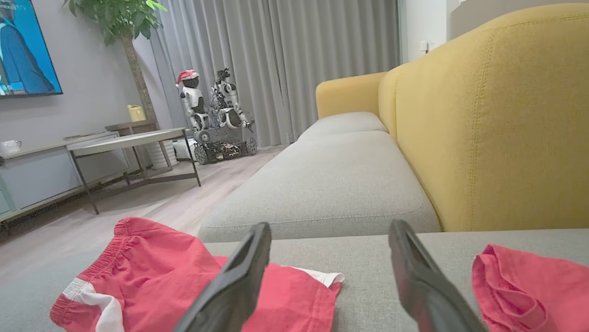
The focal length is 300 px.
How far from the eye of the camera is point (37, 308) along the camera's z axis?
1.275 feet

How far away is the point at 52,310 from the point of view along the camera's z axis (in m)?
0.292

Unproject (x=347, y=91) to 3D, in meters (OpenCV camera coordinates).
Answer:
(0.502, -0.693, 2.851)

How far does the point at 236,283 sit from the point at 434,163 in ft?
2.249

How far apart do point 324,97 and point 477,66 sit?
253.7 cm

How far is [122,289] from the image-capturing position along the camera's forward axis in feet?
1.060

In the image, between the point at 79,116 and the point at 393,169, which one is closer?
the point at 393,169

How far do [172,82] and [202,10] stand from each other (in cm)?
92.8

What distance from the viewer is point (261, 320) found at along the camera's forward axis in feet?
0.759

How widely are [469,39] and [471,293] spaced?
473mm

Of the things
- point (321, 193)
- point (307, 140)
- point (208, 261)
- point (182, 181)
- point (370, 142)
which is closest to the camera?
point (208, 261)

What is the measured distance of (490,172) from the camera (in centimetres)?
47.5

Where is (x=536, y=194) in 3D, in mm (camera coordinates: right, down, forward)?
(413, 45, 458)

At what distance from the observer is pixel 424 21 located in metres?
2.118

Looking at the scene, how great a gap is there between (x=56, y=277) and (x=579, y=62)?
0.871 metres

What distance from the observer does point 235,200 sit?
77.1 centimetres

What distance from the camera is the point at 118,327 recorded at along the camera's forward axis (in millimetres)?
265

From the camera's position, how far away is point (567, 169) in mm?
437

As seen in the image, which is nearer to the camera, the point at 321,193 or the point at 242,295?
the point at 242,295

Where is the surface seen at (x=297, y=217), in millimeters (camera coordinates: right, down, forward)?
(6, 113, 640)

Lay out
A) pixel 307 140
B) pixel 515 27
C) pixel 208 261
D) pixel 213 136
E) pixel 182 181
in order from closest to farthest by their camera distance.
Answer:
pixel 208 261 → pixel 515 27 → pixel 307 140 → pixel 182 181 → pixel 213 136

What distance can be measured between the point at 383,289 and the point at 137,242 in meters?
0.310

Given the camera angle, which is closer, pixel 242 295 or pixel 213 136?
pixel 242 295
